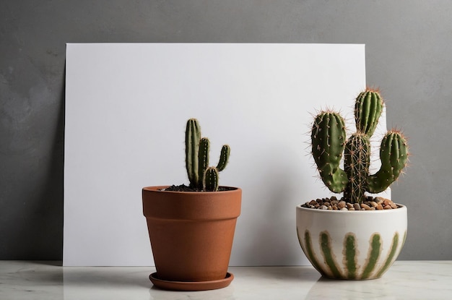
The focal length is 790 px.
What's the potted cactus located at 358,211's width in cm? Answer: 14.5
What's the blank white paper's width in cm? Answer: 47.0
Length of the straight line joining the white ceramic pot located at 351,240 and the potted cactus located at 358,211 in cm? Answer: 3.9
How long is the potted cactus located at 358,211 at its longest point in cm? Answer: 25.2
